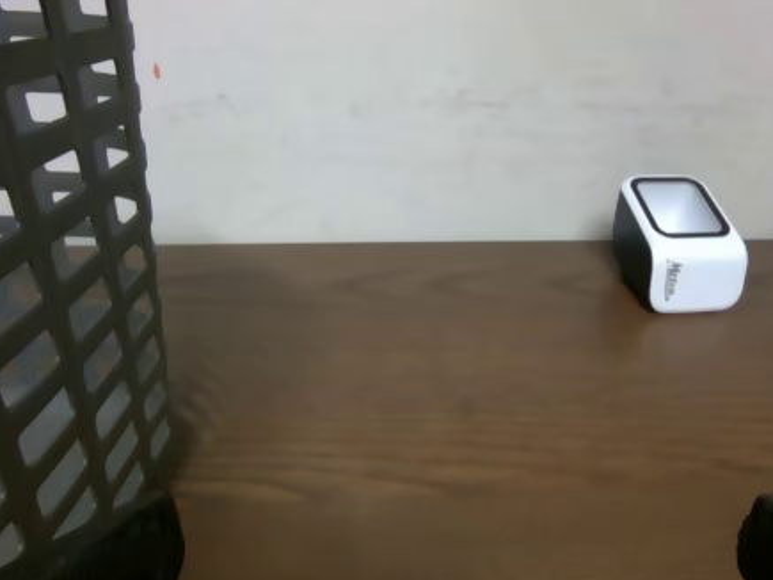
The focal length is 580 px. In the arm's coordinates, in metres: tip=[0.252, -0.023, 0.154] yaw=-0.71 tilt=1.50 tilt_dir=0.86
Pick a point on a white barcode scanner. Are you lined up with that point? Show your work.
White barcode scanner: at (676, 241)
Where the gripper would land if lowered straight down: below the image
Offset right in the image ≈ 0.189 m
Offset up in the image ≈ 0.389 m
Image right, in the arm's axes = (cos(yaw), sin(yaw)) = (cos(-0.71), sin(-0.71)) = (0.758, -0.652)
Image up, in the arm's axes = (-sin(yaw), cos(yaw)) = (0.652, 0.758)
Move = offset right · image right + offset up · image up = 0.189 · (0.758, -0.652) + 0.389 · (0.652, 0.758) = (0.397, 0.172) m
New position = tip + move = (0.252, -0.023) + (0.397, 0.172) = (0.649, 0.149) m
Length of the move = √(0.397² + 0.172²) = 0.433 m
Lined up (within 0.02 m)? 0.433 ≥ 0.02, so no
